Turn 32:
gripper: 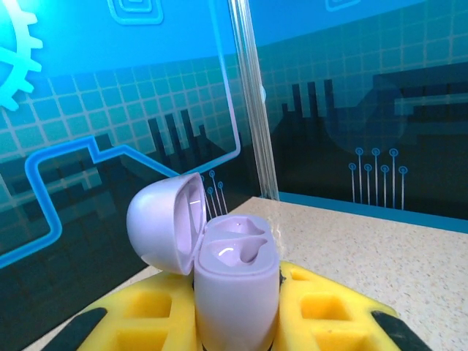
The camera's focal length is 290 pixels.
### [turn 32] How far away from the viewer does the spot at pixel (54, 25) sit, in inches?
~18.0 in

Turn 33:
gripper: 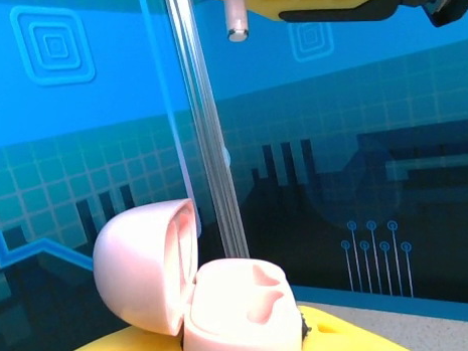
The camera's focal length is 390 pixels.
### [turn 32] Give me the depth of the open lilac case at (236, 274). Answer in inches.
~2.3 in

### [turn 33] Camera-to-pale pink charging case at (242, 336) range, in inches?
~2.4 in

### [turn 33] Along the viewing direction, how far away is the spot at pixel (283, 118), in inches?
~29.2 in

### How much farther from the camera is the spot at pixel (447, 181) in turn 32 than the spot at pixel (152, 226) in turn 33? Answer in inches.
19.2 in

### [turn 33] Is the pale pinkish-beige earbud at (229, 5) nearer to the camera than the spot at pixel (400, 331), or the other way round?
the pale pinkish-beige earbud at (229, 5)

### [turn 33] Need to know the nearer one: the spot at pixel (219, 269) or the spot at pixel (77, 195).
the spot at pixel (219, 269)

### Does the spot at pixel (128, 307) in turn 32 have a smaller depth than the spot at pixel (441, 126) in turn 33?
yep

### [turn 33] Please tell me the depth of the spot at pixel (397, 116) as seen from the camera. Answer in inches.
~24.5 in

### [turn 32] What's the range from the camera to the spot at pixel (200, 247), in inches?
~2.8 in

